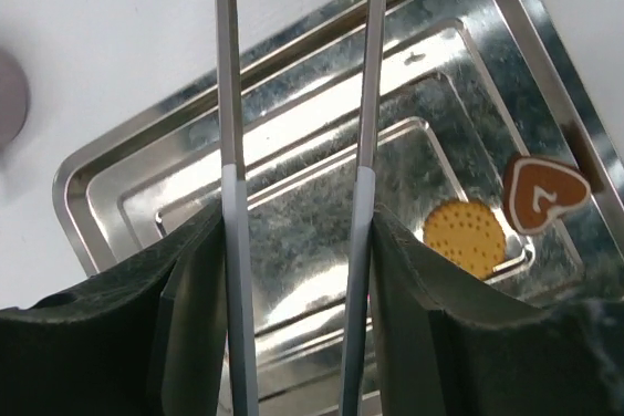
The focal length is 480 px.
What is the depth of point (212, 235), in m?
0.114
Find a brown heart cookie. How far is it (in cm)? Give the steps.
Location: (544, 195)
Endpoints: (503, 195), (590, 195)
Size in the image = 590 − 503 = 87 px
True size ≈ 4.7 cm
Depth = focal length × true size / size in the image = 480 × 4.7 / 87 = 25.9 cm
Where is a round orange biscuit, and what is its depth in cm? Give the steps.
Location: (465, 237)
Endpoints: (434, 209), (505, 257)
Size in the image = √((505 − 434)² + (257 − 209)²) = 86 px
True size ≈ 4.9 cm
Depth = focal length × true size / size in the image = 480 × 4.9 / 86 = 27.3 cm
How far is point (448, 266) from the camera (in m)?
0.094
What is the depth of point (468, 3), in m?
0.279
